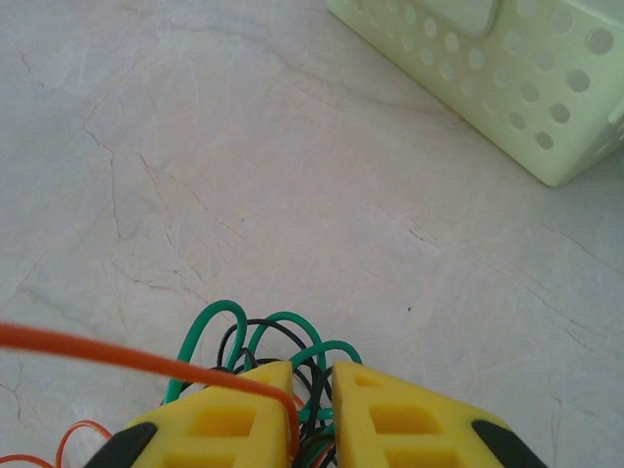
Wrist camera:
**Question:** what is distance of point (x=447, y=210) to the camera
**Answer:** 17.8 cm

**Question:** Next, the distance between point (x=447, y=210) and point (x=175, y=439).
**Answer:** 15.1 cm

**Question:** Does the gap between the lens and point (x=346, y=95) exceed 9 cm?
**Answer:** Yes

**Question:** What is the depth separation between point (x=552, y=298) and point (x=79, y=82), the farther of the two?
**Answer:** 9.9 cm

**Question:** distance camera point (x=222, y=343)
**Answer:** 14.9 cm

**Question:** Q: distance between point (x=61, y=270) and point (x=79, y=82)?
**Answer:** 14.2 cm

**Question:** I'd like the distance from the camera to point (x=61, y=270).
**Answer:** 18.3 cm

